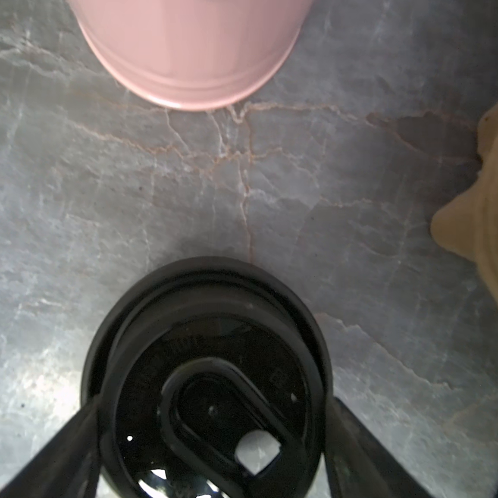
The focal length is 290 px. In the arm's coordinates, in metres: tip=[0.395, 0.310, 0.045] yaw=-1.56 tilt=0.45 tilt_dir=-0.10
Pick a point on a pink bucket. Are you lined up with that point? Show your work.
Pink bucket: at (192, 48)
Where the gripper would land: (208, 415)
Error right in the picture: about -0.004 m
Error up in the picture: about 0.102 m
Picture right, in the arm's axes = (cos(yaw), sin(yaw)) = (cos(-1.56), sin(-1.56)) = (0.011, -1.000)
Picture up, in the arm's axes = (-sin(yaw), cos(yaw)) = (1.000, 0.011)
Move = error right * picture right + error up * picture up = -0.004 * (0.011, -1.000) + 0.102 * (1.000, 0.011) = (0.102, 0.005) m
New position = tip + move = (0.395, 0.310) + (0.102, 0.005) = (0.497, 0.315) m
Distance to move = sqrt(0.102^2 + 0.005^2) = 0.102 m
Lined up (within 0.02 m)? 0.102 >= 0.02, so no
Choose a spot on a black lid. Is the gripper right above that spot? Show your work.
Black lid: at (208, 358)
Where the gripper would land: (208, 415)
Error right in the picture: about 0.000 m
Error up in the picture: about 0.019 m
Picture right, in the arm's axes = (cos(yaw), sin(yaw)) = (cos(-1.56), sin(-1.56)) = (0.011, -1.000)
Picture up, in the arm's axes = (-sin(yaw), cos(yaw)) = (1.000, 0.011)
Move = error right * picture right + error up * picture up = 0.000 * (0.011, -1.000) + 0.019 * (1.000, 0.011) = (0.019, 0.000) m
New position = tip + move = (0.395, 0.310) + (0.019, 0.000) = (0.414, 0.310) m
Distance to move = sqrt(0.019^2 + 0.000^2) = 0.019 m
Lined up (within 0.02 m)? 0.019 < 0.02, so yes
